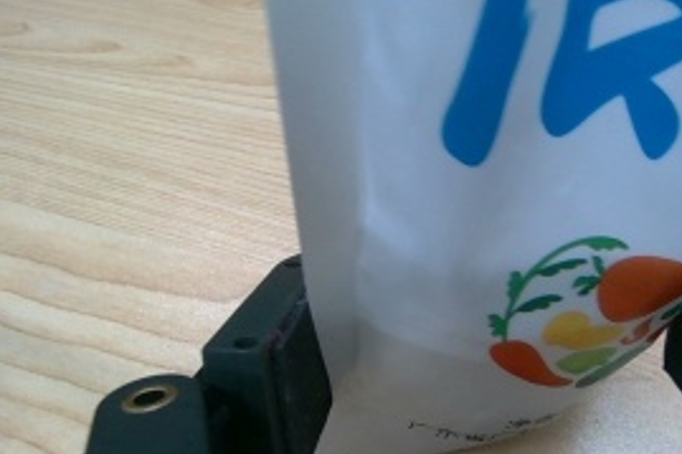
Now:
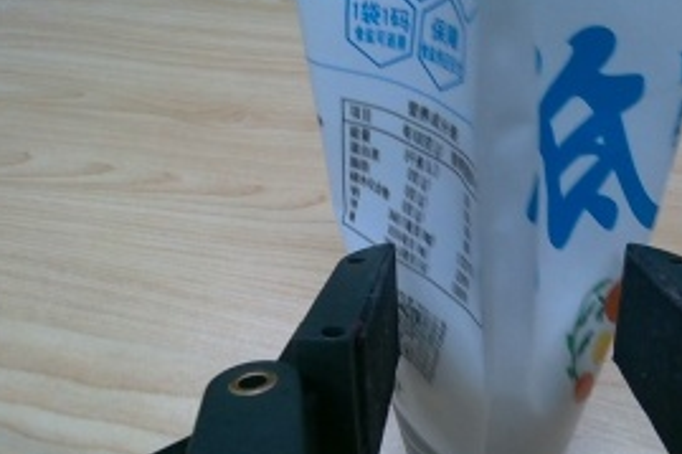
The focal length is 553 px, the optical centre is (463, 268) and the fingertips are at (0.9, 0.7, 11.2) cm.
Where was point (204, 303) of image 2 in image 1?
[214, 196]
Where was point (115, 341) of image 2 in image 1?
[111, 230]
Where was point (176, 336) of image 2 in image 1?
[181, 230]
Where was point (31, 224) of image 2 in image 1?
[25, 99]
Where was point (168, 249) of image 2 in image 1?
[178, 136]
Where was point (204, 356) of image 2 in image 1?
[210, 254]
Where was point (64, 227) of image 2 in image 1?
[62, 104]
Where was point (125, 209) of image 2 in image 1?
[132, 90]
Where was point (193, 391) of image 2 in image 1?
[197, 292]
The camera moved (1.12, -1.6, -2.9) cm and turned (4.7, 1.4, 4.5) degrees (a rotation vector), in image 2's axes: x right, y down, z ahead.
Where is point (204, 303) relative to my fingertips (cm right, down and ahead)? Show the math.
Same point in image 1: (214, 196)
Lens distortion: small
Without the rotation = (214, 196) rotated by (-4.7, -1.4, -4.5) degrees = (196, 261)
Parallax in y = 261 − 303 = -42 px
Pixels from centre = 261 − 268 = -7 px
Depth = (focal length × move down − pixels from centre × move ahead) / parallax = (553 × (-1.6) − (-7) × (-2.9)) / (-42) = (-884.8 − 20.3) / (-42) = -905.1 / (-42) = 21.6 cm
Right of the camera = (x − centre x) × depth / focal length = (204 − 463) × 21.6 / 553 = -10.1 cm
Down from the camera = (y − centre y) × depth / focal length = (303 − 268) × 21.6 / 553 = 1.4 cm
Offset = (right, down, depth) − fingertips = (-10.1, 1.4, 21.6) − (0.9, 0.7, 11.2) = (-11.0, 0.7, 10.4) cm
Would the fingertips close on that exact spot? no
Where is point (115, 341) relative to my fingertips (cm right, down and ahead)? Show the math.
Same point in image 1: (111, 230)
Lens distortion: small
Without the rotation = (111, 230) rotated by (-4.7, -1.4, -4.5) degrees = (92, 304)
Parallax in y = 304 − 341 = -37 px
Pixels from centre = 304 − 268 = 36 px
Depth = (focal length × move down − pixels from centre × move ahead) / parallax = (553 × (-1.6) − 36 × (-2.9)) / (-37) = (-884.8 − (-104.4)) / (-37) = -780.4 / (-37) = 21.1 cm
Right of the camera = (x − centre x) × depth / focal length = (115 − 463) × 21.1 / 553 = -13.3 cm
Down from the camera = (y − centre y) × depth / focal length = (341 − 268) × 21.1 / 553 = 2.8 cm
Offset = (right, down, depth) − fingertips = (-13.3, 2.8, 21.1) − (0.9, 0.7, 11.2) = (-14.2, 2.1, 9.9) cm
Would the fingertips close on that exact spot? no
